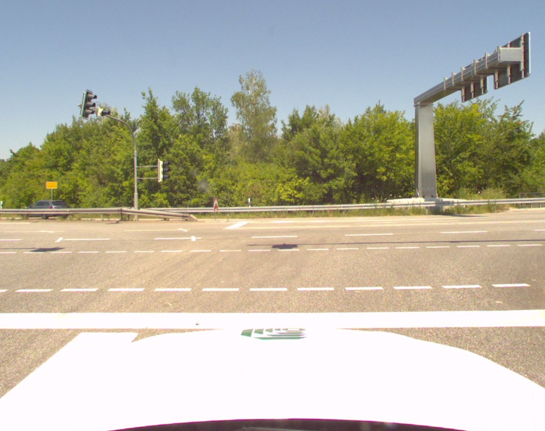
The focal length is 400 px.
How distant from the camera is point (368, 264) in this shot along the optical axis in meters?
7.34

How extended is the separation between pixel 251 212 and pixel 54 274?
2047 centimetres

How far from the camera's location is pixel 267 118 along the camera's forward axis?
125 feet

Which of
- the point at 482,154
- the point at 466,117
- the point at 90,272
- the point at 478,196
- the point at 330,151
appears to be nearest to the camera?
the point at 90,272

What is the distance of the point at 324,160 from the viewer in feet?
90.7

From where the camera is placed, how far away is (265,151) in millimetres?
38080

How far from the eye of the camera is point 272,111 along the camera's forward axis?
38928 mm

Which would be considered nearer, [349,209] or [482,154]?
[349,209]

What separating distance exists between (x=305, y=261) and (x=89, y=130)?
41.4 metres

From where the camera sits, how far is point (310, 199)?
27.5 metres

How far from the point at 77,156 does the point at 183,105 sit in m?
14.8

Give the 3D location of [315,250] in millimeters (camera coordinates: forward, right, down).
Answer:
(9160, 993, 776)

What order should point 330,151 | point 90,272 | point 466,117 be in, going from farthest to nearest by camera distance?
1. point 466,117
2. point 330,151
3. point 90,272

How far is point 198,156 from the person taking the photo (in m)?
30.7

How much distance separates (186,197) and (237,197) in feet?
14.0

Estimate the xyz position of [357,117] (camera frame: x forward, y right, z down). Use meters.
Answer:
(28.94, 6.34, -7.20)

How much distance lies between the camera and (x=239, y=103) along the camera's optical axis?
126 feet

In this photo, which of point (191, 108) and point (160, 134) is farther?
point (191, 108)

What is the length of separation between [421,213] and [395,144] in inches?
225

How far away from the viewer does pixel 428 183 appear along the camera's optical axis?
27498 millimetres

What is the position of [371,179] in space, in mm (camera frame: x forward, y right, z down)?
(32092, 8066, -2920)

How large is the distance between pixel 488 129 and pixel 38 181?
4710cm

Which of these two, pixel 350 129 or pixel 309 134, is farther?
pixel 309 134
